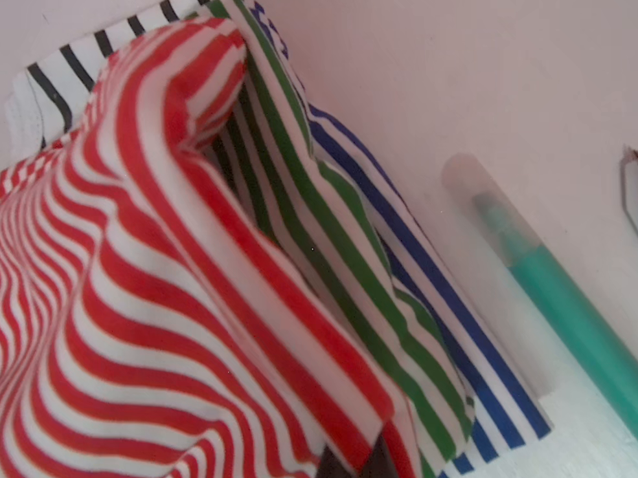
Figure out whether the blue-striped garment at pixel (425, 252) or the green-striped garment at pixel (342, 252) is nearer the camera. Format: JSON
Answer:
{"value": "green-striped garment"}
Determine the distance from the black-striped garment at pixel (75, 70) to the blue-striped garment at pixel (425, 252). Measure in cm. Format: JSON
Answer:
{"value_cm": 18.7}
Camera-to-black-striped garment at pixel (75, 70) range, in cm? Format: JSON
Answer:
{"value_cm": 21.7}
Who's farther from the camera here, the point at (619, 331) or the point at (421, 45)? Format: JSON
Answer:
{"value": "point at (421, 45)"}
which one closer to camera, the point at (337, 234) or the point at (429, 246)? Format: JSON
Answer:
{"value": "point at (337, 234)"}
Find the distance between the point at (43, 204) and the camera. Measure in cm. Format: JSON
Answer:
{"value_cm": 15.9}
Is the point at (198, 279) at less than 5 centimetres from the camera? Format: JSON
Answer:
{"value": false}
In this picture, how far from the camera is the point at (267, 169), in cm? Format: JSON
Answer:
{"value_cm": 13.7}
